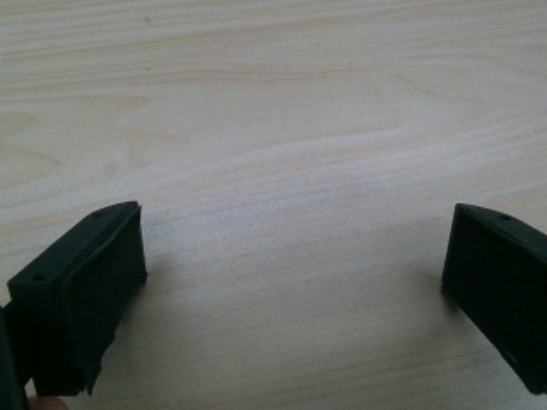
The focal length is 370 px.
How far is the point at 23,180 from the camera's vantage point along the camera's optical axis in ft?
0.375

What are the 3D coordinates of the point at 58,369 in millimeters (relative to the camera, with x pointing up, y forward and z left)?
(-28, 62, 37)

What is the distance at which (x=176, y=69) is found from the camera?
0.138 m

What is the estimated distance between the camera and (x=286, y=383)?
0.295ft

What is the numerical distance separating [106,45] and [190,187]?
75 millimetres

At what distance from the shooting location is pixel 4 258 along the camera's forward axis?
0.335 feet

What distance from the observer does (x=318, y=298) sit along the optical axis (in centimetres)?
10.0

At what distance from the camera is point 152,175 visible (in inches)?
4.58

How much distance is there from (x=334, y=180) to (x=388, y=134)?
27mm

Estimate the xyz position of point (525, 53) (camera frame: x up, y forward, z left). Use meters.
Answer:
(0.058, 0.145, -0.097)

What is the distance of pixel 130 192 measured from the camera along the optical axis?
0.113 m

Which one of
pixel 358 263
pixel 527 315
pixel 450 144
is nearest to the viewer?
pixel 527 315

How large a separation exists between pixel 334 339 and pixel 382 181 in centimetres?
5.0

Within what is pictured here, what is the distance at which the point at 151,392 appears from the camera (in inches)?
3.47

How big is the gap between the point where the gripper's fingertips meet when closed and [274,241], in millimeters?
9

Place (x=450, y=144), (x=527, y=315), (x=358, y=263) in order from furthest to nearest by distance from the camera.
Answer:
(x=450, y=144), (x=358, y=263), (x=527, y=315)

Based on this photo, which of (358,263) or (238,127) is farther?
(238,127)

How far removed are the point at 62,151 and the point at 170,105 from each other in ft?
0.127

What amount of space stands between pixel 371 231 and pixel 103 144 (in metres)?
0.090

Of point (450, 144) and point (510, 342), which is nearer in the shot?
point (510, 342)

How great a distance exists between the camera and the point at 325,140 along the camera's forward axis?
12.4 centimetres

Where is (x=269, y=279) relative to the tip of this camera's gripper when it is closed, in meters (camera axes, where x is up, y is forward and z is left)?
(-0.013, -0.012, 0.007)

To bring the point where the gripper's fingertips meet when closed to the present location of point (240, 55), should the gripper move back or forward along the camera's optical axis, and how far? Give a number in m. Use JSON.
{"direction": "forward", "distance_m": 0.028}

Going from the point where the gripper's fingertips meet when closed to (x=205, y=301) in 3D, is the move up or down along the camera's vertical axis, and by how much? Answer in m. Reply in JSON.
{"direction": "down", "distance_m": 0.018}

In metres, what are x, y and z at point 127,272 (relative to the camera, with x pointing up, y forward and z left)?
(-0.015, 0.079, 0.032)

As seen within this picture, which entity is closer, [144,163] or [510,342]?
[510,342]

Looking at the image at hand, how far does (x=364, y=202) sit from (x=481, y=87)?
6.8cm
